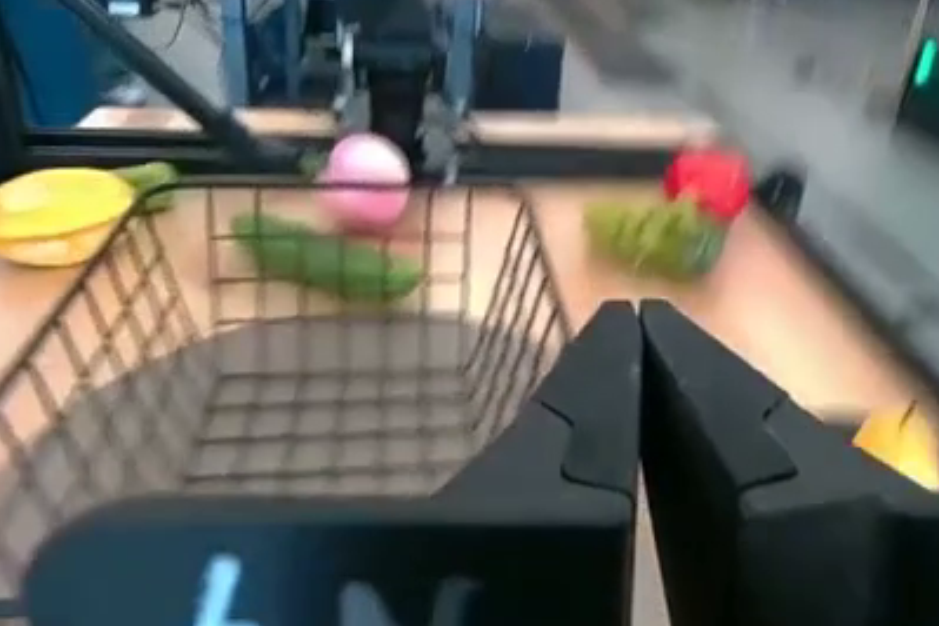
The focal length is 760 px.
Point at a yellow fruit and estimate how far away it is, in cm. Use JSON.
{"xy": [50, 212], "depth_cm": 56.4}
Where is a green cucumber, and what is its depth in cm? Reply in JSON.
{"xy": [302, 257], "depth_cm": 56.9}
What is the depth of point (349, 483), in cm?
41.3
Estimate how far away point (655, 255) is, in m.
0.635
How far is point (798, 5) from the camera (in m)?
5.362
